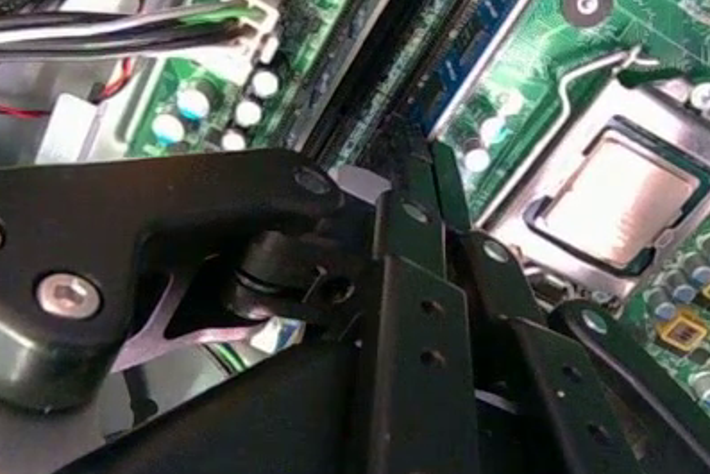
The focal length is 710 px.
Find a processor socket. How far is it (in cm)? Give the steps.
Location: (616, 188)
Opposite edges: (547, 269), (686, 110)
Apparent size = √((686 − 547)² + (269 − 110)²) = 211 px
Physical size ≈ 5.5 cm
Distance from the camera = focal length × physical size ÷ apparent size = 710 × 5.5 ÷ 211 = 18.5 cm
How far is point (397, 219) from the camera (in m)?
0.12
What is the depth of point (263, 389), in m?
0.08
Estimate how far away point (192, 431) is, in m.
0.07
